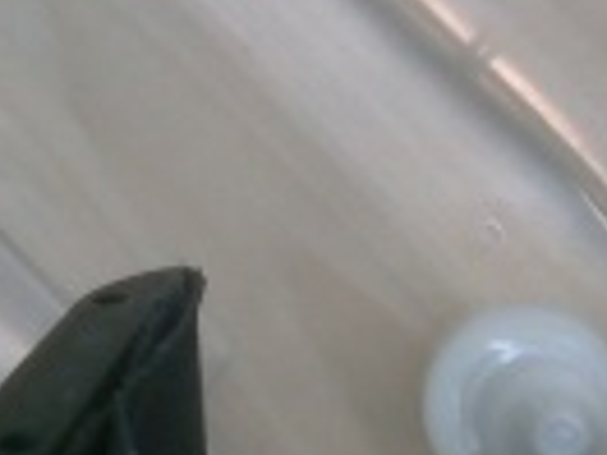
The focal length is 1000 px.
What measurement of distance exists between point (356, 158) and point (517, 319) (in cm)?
4.6

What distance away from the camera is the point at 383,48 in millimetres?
205

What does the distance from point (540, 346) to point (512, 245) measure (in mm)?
22

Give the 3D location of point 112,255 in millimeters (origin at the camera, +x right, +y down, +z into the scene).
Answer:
(-38, 6, 207)

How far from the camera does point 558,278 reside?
7.81 inches

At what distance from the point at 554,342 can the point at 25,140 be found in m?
0.114

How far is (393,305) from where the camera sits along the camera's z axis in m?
0.201

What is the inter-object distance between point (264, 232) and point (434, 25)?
0.179 ft

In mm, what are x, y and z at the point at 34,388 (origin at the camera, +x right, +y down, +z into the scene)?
(-21, 13, 80)

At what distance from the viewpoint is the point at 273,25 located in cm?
20.7

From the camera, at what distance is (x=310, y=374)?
0.201 metres

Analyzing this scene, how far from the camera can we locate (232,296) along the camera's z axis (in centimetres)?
20.4

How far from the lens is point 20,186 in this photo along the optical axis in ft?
0.686

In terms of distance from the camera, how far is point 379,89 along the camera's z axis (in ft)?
0.671

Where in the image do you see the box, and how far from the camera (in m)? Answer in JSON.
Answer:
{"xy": [11, 11], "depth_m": 0.212}
